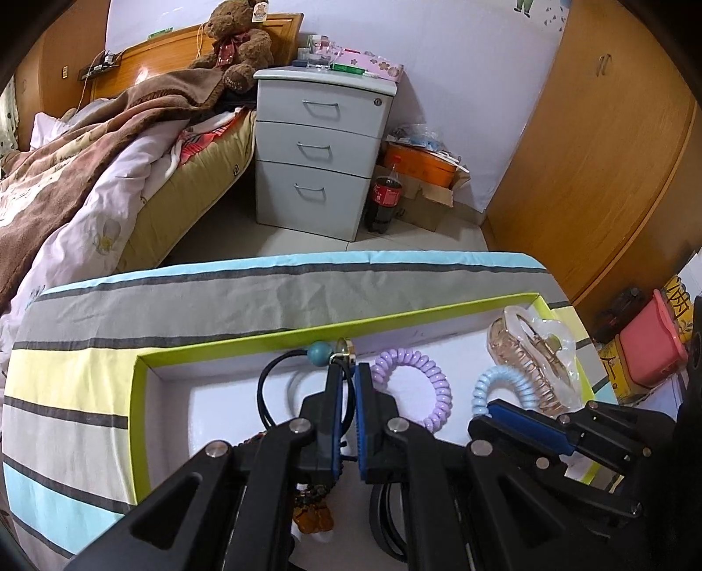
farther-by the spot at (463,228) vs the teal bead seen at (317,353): 43.6 inches
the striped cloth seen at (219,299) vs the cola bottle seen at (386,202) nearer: The striped cloth
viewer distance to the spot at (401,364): 6.2 inches
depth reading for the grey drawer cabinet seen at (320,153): 28.9 inches
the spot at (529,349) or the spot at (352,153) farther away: The spot at (352,153)
